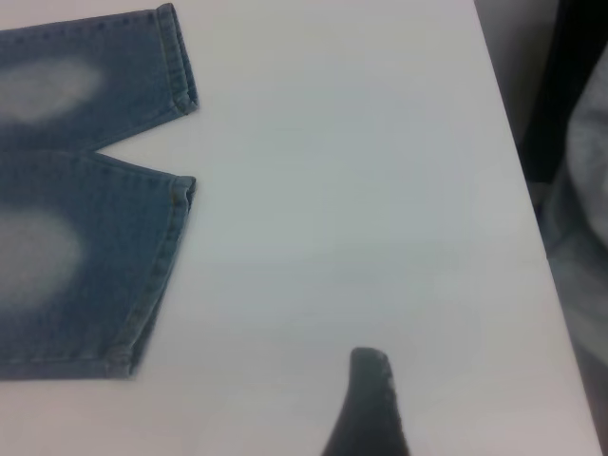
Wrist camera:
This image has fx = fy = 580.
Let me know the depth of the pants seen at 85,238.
19.7 inches.
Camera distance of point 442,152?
20.7 inches.
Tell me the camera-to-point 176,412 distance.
16.2 inches.
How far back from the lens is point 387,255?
18.5 inches.
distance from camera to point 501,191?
19.6 inches.
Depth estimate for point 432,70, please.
23.2 inches.
